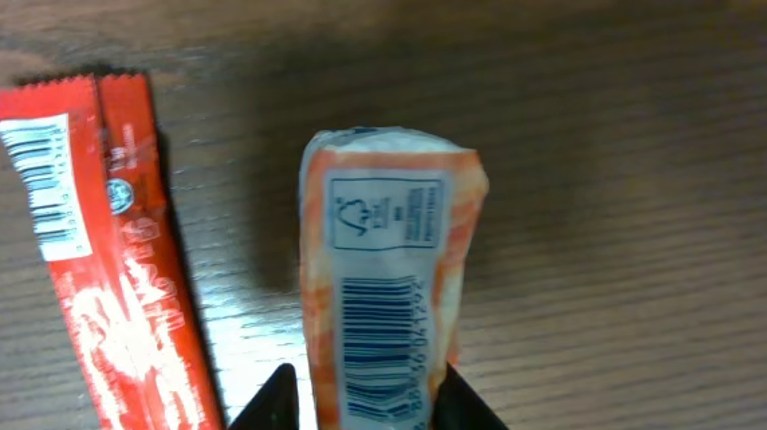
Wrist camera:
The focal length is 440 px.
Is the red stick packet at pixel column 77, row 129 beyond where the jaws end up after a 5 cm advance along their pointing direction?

No.

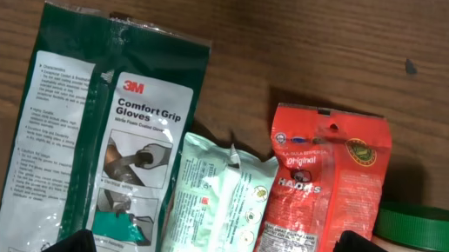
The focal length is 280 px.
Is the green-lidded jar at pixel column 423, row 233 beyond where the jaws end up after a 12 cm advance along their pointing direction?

No.

